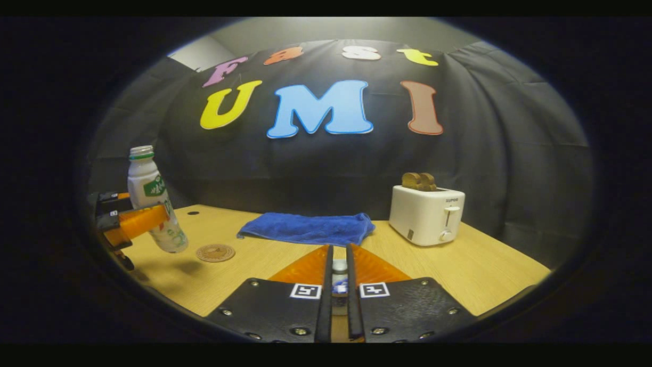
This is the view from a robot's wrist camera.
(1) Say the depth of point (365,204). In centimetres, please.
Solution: Approximately 57.1 centimetres.
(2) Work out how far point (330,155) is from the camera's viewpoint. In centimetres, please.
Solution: Approximately 55.9 centimetres.
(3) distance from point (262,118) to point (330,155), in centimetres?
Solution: Approximately 32.3 centimetres.
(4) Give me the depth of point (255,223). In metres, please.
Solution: Approximately 0.430 metres.
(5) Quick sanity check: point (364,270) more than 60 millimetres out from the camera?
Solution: Yes.
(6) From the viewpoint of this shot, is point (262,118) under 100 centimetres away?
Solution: Yes.
